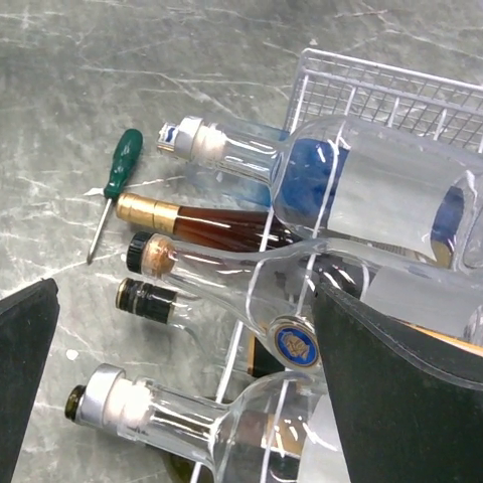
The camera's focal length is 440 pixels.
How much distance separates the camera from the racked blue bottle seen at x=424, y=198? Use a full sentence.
The racked blue bottle seen at x=424, y=198 has a depth from the camera of 27.9 cm.
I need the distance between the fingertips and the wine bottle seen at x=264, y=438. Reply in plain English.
Straight-line range from the fingertips to the wine bottle seen at x=264, y=438: 11.0 cm.
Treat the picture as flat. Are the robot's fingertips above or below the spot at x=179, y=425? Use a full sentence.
The robot's fingertips appear above the spot at x=179, y=425 in the picture.
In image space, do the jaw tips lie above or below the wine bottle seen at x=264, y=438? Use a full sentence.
The jaw tips appear above the wine bottle seen at x=264, y=438 in the picture.
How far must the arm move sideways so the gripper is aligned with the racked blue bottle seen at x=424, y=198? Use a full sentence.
Measured left/right from the fingertips, the racked blue bottle seen at x=424, y=198 sits 15.0 cm to the right.
